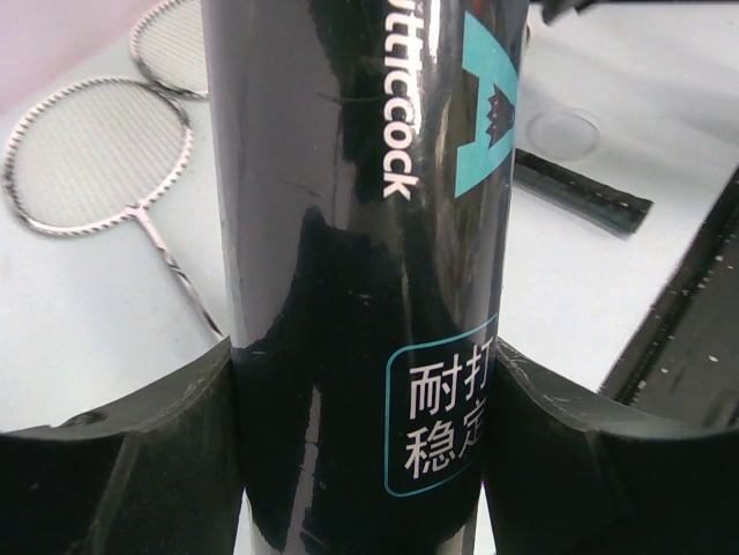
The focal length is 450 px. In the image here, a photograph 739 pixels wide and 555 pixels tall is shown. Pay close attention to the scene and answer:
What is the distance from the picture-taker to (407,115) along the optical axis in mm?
71

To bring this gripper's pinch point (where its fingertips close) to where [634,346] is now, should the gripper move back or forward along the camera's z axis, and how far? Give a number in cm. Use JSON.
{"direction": "forward", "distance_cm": 19.9}

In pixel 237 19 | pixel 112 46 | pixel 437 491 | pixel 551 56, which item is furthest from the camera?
pixel 112 46

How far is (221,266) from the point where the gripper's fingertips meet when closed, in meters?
0.30

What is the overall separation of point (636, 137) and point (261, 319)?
47.2 centimetres

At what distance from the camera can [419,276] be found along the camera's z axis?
0.262 ft

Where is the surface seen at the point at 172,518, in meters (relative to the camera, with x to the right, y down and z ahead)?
(-0.034, 0.040, 0.076)

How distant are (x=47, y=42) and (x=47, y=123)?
0.11 meters

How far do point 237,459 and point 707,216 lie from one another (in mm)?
444

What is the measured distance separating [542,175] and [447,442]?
1.197 ft

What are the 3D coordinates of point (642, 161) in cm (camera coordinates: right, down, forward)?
(25.6, -11.4, 42.5)

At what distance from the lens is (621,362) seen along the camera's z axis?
344 mm

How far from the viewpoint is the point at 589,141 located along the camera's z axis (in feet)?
1.45

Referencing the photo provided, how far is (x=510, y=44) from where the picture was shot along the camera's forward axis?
8.0cm

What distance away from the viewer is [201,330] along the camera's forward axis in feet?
1.26

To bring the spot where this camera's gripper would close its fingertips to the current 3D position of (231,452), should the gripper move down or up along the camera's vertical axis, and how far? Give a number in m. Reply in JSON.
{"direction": "down", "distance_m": 0.023}

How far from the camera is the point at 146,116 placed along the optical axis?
0.51 meters

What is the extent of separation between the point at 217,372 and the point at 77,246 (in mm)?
425

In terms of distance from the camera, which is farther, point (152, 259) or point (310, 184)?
point (152, 259)

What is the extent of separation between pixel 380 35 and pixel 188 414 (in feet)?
0.23

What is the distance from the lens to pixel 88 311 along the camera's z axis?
1.324ft

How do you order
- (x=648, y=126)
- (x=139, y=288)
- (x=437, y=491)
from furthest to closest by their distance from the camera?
(x=648, y=126) > (x=139, y=288) > (x=437, y=491)

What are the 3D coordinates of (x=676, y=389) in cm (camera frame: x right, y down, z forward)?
(22.2, 7.9, 32.7)

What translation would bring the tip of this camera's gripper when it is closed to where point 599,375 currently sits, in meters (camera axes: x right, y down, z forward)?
(0.174, 0.054, 0.191)

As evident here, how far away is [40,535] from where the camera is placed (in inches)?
1.99

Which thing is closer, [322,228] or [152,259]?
[322,228]

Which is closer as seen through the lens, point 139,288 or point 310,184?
point 310,184
